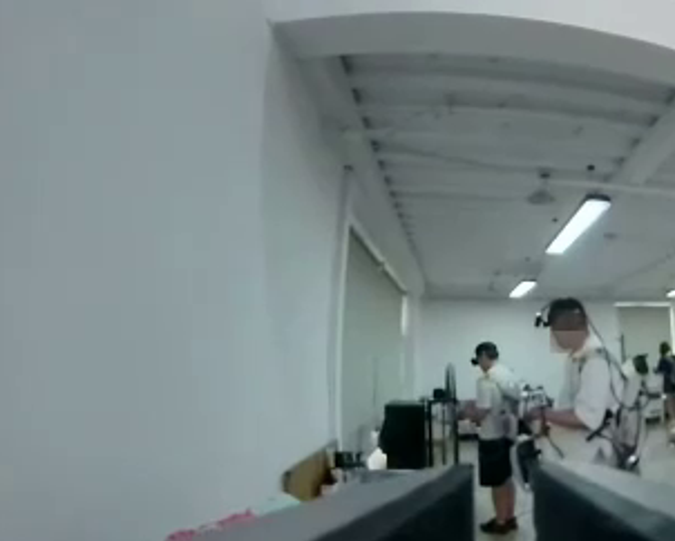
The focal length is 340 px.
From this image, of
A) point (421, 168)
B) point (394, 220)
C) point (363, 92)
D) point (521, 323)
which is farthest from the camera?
point (521, 323)

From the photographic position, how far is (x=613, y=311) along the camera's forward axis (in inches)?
125.79

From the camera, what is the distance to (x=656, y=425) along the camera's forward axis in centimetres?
282.9

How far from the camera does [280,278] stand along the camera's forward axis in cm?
143.3

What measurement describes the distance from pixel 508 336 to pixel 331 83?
3513mm

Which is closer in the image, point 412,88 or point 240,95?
point 240,95

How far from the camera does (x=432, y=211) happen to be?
9.833 ft

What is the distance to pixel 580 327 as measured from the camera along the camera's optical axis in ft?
4.080

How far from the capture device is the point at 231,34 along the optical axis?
1007 mm

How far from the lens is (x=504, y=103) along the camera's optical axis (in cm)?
157.9

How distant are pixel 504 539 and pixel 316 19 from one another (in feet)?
10.057

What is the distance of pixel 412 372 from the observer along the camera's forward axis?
4.008 m

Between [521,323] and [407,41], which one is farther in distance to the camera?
[521,323]

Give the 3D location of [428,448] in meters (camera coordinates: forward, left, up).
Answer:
(2.630, -0.681, -1.545)

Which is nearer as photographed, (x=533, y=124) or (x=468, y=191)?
(x=533, y=124)

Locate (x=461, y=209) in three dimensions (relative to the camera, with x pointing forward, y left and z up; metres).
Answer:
(2.833, -1.055, 0.567)

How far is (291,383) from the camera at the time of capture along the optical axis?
1.478 m

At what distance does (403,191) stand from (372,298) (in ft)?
3.723

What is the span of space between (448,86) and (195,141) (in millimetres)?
1255

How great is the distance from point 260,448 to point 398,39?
1561mm

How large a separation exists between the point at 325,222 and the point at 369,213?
97.0cm

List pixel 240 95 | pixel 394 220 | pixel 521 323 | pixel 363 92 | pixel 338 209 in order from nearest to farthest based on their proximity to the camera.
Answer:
pixel 240 95
pixel 363 92
pixel 338 209
pixel 394 220
pixel 521 323

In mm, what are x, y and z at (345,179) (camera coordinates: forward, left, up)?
(2161, -32, 562)
